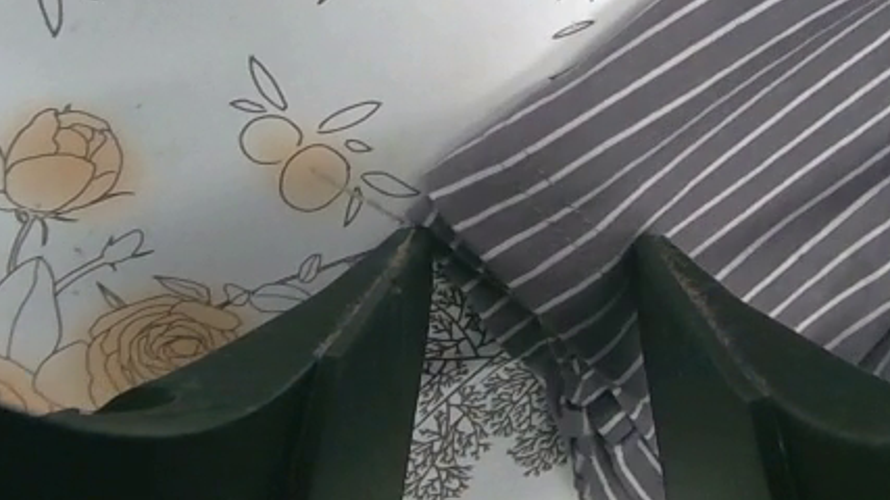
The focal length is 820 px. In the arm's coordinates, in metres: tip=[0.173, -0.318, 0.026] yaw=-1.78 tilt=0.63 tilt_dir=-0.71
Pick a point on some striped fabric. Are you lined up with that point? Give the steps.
Striped fabric: at (861, 115)
Where the gripper would land if lowered vertically: (522, 241)
Gap right in the picture ≈ 0.072 m
Gap up in the picture ≈ 0.018 m
Picture right, in the arm's axes = (cos(yaw), sin(yaw)) = (cos(-1.78), sin(-1.78)) = (-0.208, -0.978)
Picture up, in the arm's axes = (-sin(yaw), cos(yaw)) = (0.978, -0.208)
Move = gap right × picture right + gap up × picture up = 0.072 × (-0.208, -0.978) + 0.018 × (0.978, -0.208) = (0.003, -0.074) m
Target = tip + move = (0.173, -0.318) + (0.003, -0.074) = (0.176, -0.392) m
Length of the move = √(0.003² + (-0.074)²) = 0.074 m
Lined up (within 0.02 m)? 0.074 ≥ 0.02, so no
